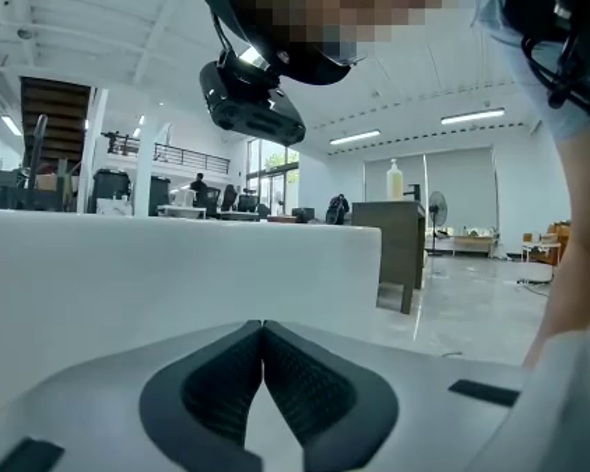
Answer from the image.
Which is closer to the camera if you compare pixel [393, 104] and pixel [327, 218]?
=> The closer one is pixel [393, 104].
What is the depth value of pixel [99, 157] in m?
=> That's 2.95 m.
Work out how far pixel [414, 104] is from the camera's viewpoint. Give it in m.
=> That's 3.33 m.
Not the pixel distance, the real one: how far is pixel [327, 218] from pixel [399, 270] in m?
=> roughly 4.34 m
